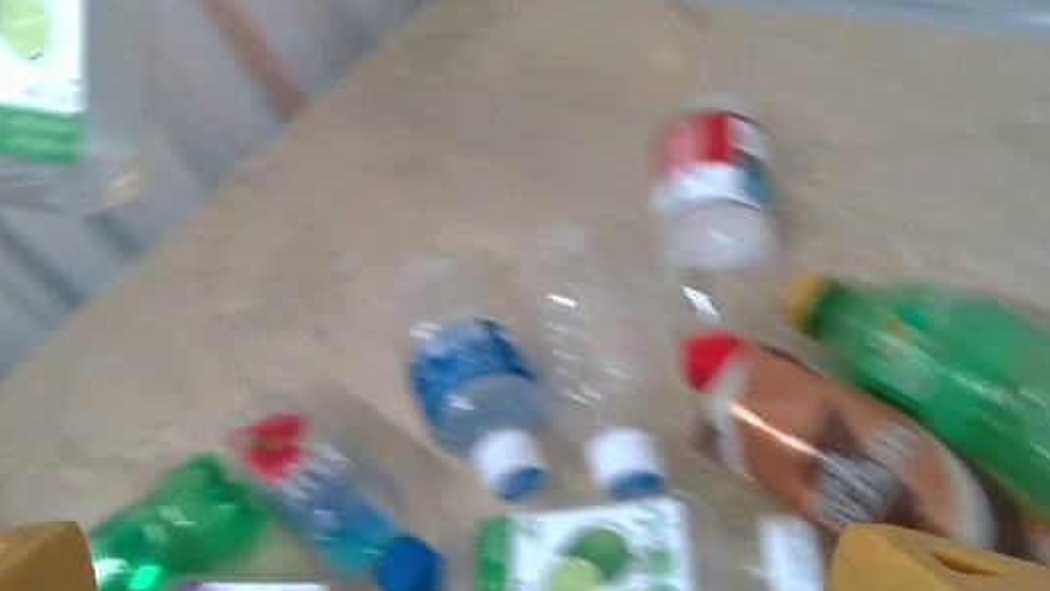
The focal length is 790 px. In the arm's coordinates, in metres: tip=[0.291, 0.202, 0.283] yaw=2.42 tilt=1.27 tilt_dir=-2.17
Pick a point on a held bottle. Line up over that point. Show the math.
Held bottle: pixel (10, 2)
Going straight down, the gripper lands: below the image
Offset right in the image ≈ -0.141 m
Offset up in the image ≈ 0.192 m
Image right, in the arm's axes = (cos(yaw), sin(yaw)) = (cos(2.42), sin(2.42)) = (-0.751, 0.661)
Image up, in the arm's axes = (-sin(yaw), cos(yaw)) = (-0.661, -0.751)
Move = offset right × image right + offset up × image up = -0.141 × (-0.751, 0.661) + 0.192 × (-0.661, -0.751) = (-0.021, -0.237) m
Target = tip + move = (0.291, 0.202) + (-0.021, -0.237) = (0.270, -0.035) m
Distance to move = √((-0.021)² + (-0.237)²) = 0.238 m
Already lined up (within 0.02 m)? 0.238 ≥ 0.02, so no
